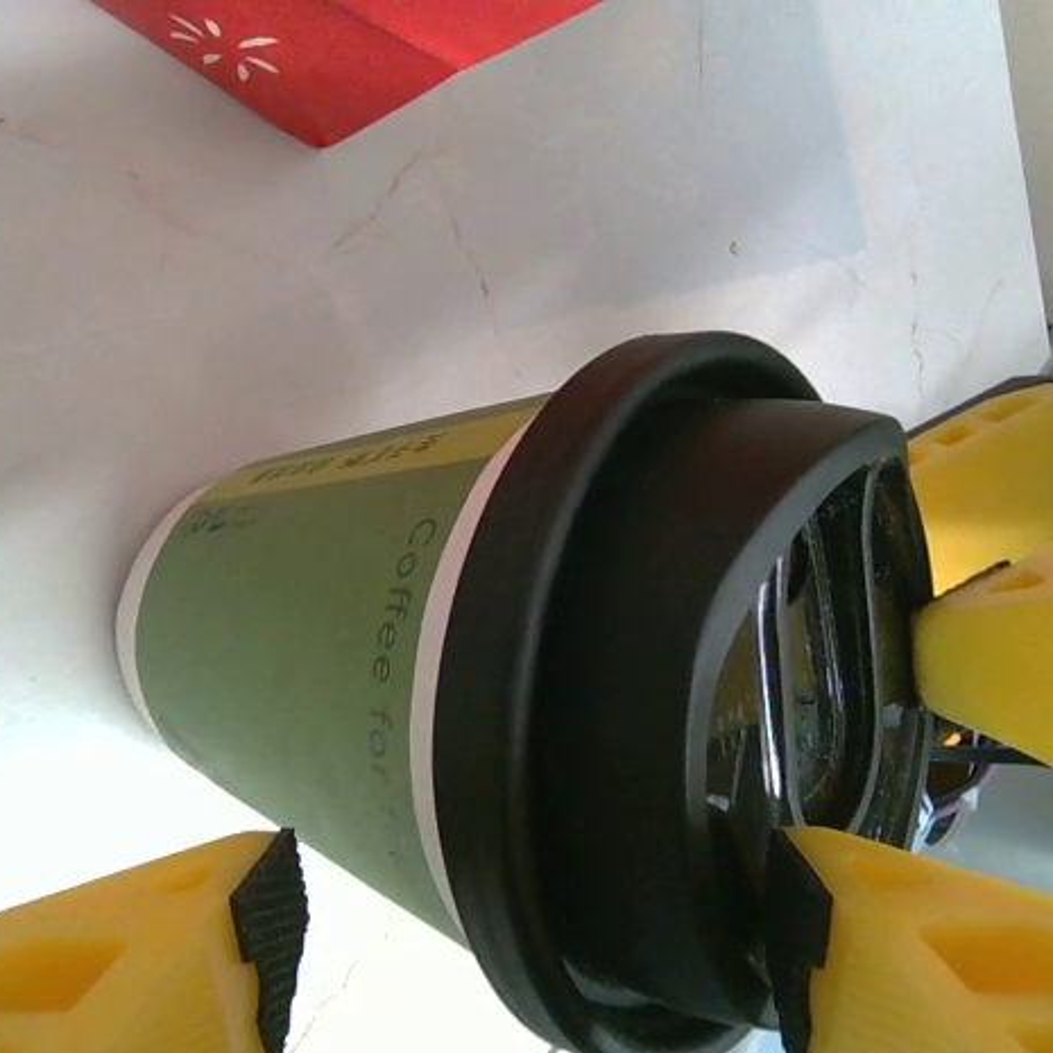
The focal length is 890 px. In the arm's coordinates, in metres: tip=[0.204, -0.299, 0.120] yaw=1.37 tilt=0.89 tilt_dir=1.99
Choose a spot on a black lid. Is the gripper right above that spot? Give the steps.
Black lid: pixel (685, 488)
Spot straight below the gripper: (528, 873)
Error right in the image ≈ 0.004 m
Error up in the image ≈ 0.040 m
Image right, in the arm's axes = (cos(yaw), sin(yaw)) = (cos(1.37), sin(1.37)) = (0.199, 0.980)
Image up, in the arm's axes = (-sin(yaw), cos(yaw)) = (-0.980, 0.199)
Move = error right * image right + error up * image up = 0.004 * (0.199, 0.980) + 0.040 * (-0.980, 0.199) = (-0.038, 0.012) m
New position = tip + move = (0.204, -0.299) + (-0.038, 0.012) = (0.166, -0.287) m
Length of the move = sqrt((-0.038)^2 + 0.012^2) = 0.040 m
Lined up (within 0.02 m)? 0.040 >= 0.02, so no
